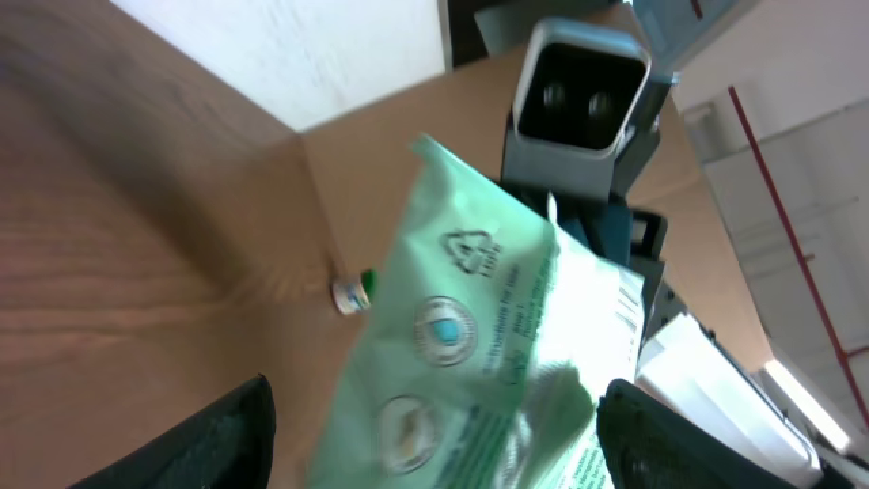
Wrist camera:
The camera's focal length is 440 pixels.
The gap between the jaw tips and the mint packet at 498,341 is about 0.8 inches.
